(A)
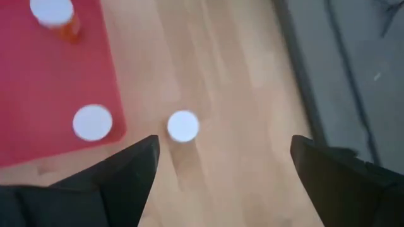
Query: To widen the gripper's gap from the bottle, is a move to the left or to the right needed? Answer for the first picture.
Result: right
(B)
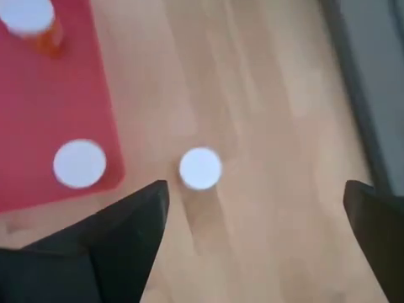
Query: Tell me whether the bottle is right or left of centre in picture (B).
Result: left
